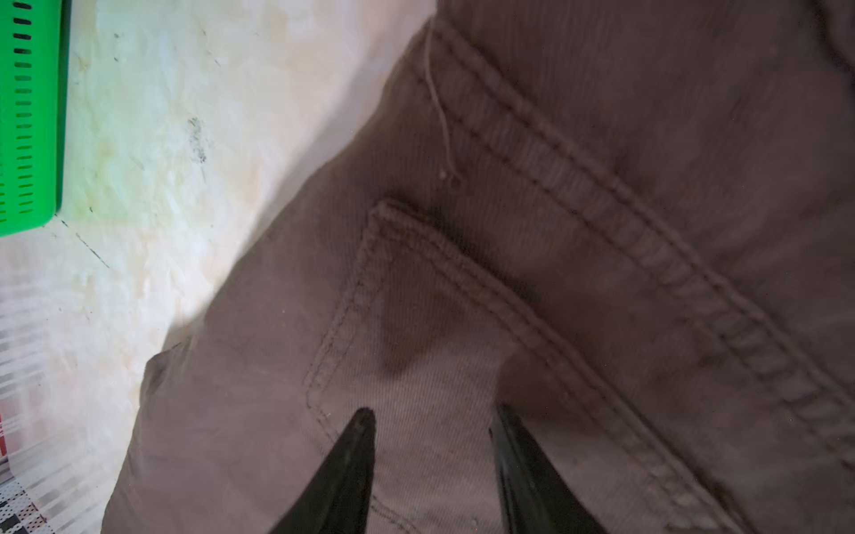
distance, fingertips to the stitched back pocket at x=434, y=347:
1.1 inches
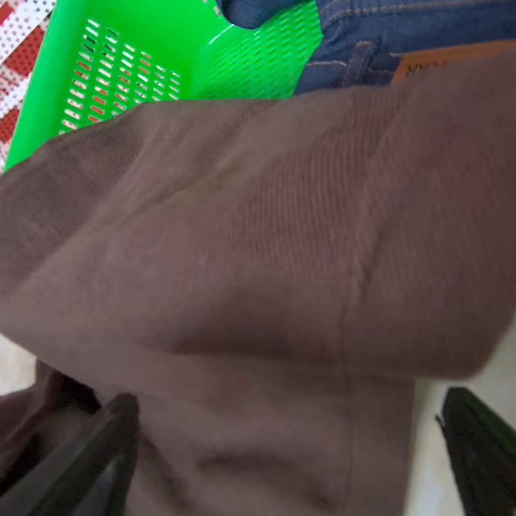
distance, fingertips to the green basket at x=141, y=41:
10.4 inches
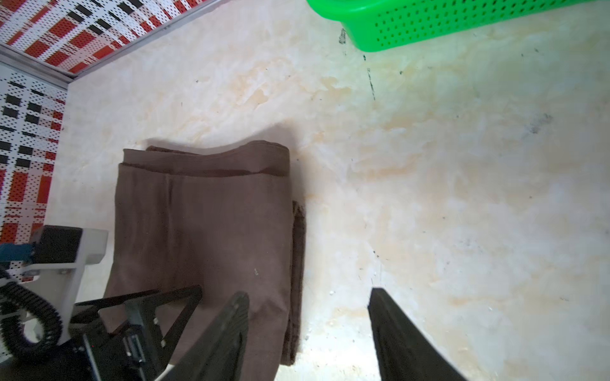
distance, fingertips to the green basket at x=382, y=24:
9.7 inches
